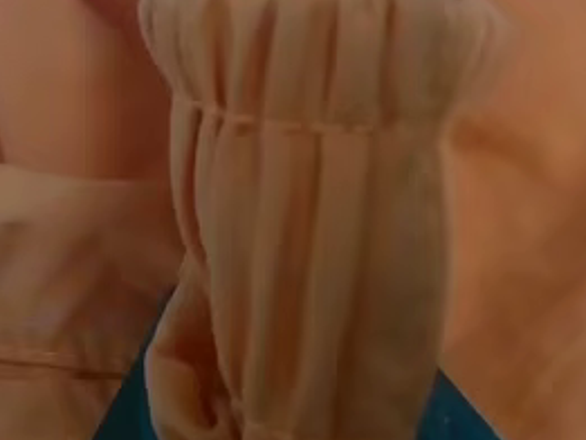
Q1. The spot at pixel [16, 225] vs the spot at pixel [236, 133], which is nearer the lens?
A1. The spot at pixel [236, 133] is nearer the lens.

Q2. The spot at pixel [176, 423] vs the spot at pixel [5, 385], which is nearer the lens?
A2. The spot at pixel [176, 423] is nearer the lens.

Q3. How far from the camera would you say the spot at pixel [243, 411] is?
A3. 6.1 cm.

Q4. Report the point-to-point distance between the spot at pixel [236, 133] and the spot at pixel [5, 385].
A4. It's about 5.4 cm.

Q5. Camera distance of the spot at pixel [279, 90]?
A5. It's 5.7 cm away.

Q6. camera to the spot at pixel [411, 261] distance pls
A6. 5.8 cm, roughly.

